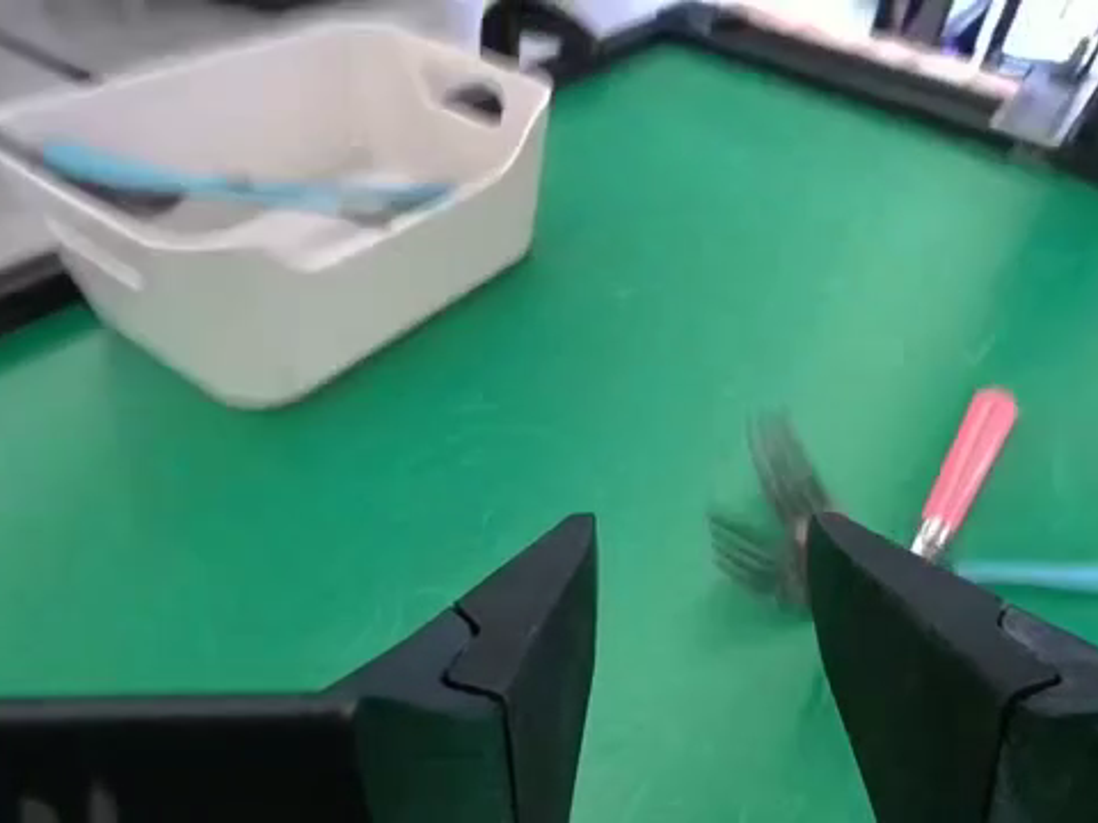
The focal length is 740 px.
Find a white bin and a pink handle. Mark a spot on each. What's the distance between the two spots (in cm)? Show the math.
White bin: pixel (259, 296), depth ≈ 25.9 cm
Pink handle: pixel (987, 424), depth ≈ 31.7 cm
Offset in the image plane ≈ 28.6 cm
Depth offset = 31.7 − 25.9 = 5.8 cm
Total distance = √(offset in the image plane² + depth offset²) = √(28.6² + 5.8²) = 29.2 cm
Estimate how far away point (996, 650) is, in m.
0.066
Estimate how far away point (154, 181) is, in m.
0.308
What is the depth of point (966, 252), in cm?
43.1
